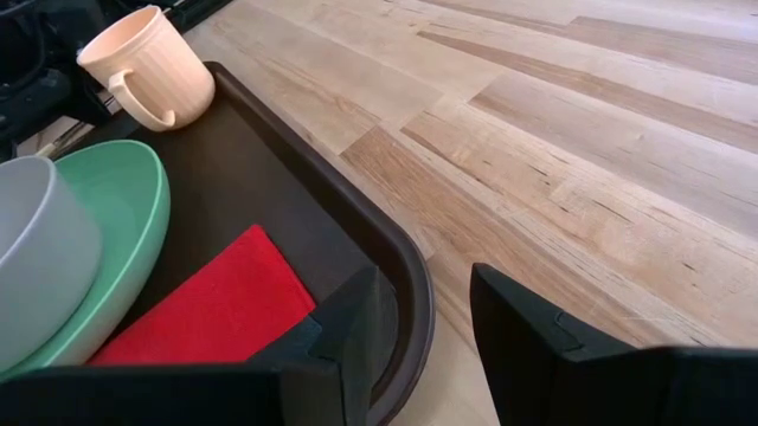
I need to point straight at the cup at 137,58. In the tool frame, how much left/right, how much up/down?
left 22.5 cm, up 6.6 cm

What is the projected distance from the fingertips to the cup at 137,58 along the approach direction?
about 25.6 cm

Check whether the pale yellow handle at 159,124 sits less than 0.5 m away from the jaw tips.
yes

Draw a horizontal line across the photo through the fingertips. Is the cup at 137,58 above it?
yes

